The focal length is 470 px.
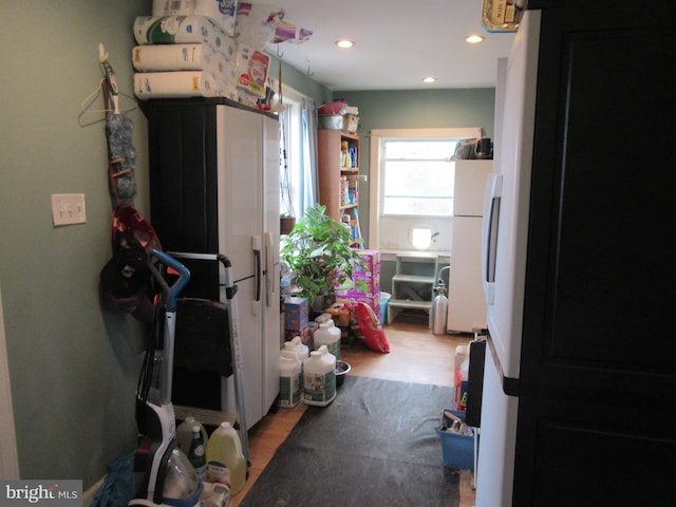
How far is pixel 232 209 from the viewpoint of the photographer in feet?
7.50

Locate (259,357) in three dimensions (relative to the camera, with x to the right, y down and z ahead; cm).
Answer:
(-45, 59, 265)

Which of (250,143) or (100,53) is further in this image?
(250,143)

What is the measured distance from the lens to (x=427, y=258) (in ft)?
16.7

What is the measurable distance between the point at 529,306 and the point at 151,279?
5.48ft

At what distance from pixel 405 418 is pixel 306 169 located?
237cm

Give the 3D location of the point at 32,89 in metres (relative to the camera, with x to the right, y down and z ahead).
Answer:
(-1.08, -0.58, 1.64)

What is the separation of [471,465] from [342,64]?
3.23 meters

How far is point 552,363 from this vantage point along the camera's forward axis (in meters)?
1.15

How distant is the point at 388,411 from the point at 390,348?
129cm

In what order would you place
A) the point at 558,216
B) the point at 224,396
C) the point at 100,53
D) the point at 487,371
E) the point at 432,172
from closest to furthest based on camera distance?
1. the point at 558,216
2. the point at 487,371
3. the point at 100,53
4. the point at 224,396
5. the point at 432,172

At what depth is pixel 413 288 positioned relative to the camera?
5.43m

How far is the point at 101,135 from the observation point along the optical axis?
1.98 m

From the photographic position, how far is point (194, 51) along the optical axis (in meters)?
2.09

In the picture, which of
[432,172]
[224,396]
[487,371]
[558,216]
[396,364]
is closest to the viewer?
[558,216]

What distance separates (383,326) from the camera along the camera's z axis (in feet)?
16.3

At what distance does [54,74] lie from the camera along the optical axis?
173 cm

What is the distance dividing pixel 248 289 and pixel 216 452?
0.81m

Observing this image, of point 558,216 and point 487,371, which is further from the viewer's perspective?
point 487,371

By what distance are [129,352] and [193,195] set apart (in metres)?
0.81

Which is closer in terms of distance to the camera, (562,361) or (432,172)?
(562,361)

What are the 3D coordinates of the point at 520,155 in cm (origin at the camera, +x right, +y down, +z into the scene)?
(43, -23, 111)

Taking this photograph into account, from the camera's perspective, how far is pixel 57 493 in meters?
1.74
